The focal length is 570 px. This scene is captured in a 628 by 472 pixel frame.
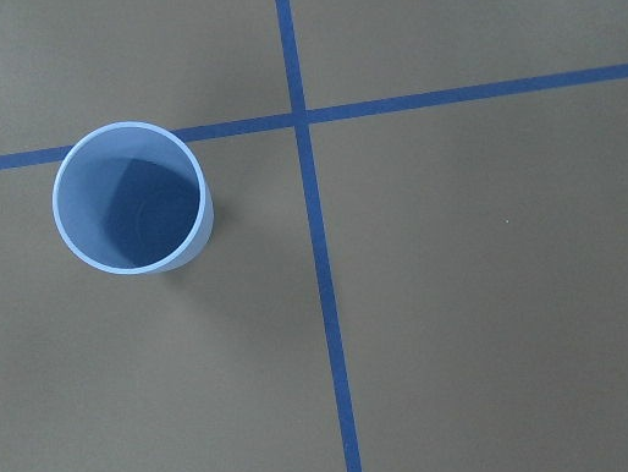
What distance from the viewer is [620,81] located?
418mm

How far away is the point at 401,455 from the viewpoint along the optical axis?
389mm

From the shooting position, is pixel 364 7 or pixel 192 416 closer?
pixel 192 416

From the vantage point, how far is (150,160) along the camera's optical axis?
343 mm

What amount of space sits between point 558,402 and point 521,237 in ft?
0.380

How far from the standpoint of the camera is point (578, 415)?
1.301 ft

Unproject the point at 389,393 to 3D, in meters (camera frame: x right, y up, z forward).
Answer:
(0.052, -0.108, 0.393)

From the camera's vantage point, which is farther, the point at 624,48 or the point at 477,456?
the point at 624,48

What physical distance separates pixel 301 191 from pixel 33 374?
8.91 inches

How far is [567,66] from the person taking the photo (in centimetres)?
41.7

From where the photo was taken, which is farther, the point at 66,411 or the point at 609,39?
the point at 609,39

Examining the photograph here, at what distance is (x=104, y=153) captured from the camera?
0.310 m

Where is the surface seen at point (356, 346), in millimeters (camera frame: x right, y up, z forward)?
(29, -77, 395)

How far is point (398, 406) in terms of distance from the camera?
39.2 cm

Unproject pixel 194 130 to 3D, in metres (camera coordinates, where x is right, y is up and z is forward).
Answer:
(-0.085, 0.075, 0.403)

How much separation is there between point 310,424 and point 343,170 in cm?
17.8

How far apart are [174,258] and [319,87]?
0.184m

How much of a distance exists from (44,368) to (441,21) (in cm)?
37.3

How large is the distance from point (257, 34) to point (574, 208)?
25.6 centimetres

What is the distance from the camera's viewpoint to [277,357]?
15.42 inches

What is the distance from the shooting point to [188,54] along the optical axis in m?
0.407
